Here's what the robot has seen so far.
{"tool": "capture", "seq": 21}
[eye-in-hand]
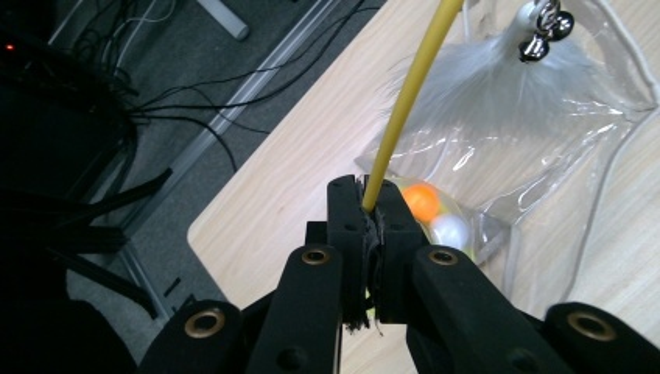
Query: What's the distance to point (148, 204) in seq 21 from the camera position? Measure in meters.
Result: roughly 1.41 m
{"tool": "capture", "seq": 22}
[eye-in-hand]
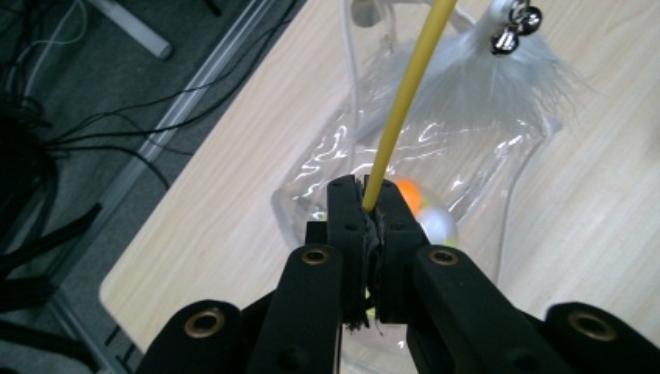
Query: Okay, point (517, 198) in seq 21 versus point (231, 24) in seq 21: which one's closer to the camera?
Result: point (517, 198) in seq 21
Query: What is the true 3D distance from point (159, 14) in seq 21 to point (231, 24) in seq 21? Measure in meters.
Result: roughly 0.46 m
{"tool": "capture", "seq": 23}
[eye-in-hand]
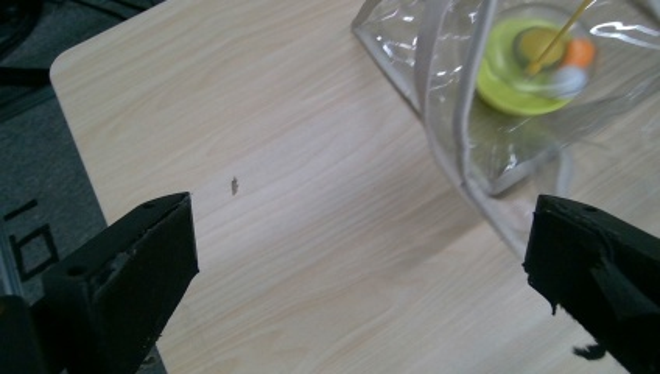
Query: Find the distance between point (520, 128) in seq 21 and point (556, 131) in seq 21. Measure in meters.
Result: roughly 0.04 m
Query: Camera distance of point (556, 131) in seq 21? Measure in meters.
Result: roughly 0.40 m
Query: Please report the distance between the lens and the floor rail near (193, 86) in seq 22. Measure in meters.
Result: roughly 1.24 m
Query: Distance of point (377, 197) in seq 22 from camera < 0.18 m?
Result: yes
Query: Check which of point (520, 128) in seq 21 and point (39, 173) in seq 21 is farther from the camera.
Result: point (39, 173) in seq 21
